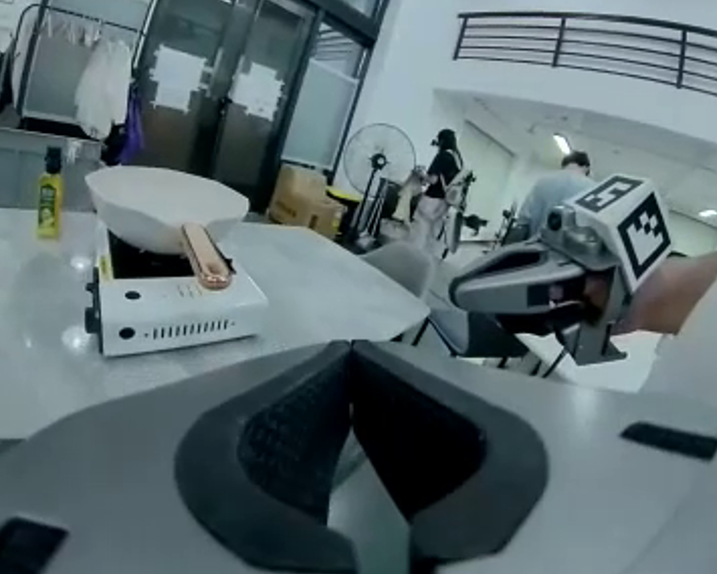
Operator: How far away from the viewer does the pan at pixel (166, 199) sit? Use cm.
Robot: 58.1 cm
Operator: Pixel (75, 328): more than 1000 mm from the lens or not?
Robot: no
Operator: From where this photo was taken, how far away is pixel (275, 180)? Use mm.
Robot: 3349 mm
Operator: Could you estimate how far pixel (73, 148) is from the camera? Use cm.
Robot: 141.0 cm
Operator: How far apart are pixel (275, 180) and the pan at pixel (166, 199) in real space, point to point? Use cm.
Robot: 301.1 cm
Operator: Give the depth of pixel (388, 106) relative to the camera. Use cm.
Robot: 349.4 cm
